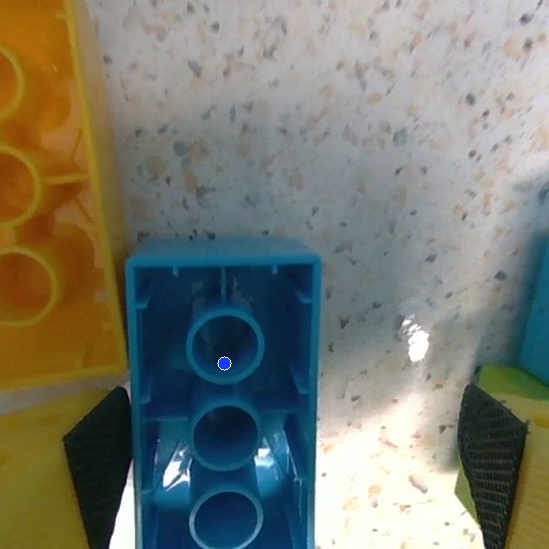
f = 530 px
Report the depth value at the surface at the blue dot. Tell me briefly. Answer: That's 3.7 inches.
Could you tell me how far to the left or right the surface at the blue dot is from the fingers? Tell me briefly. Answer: Best guess: 0.5 inches left.
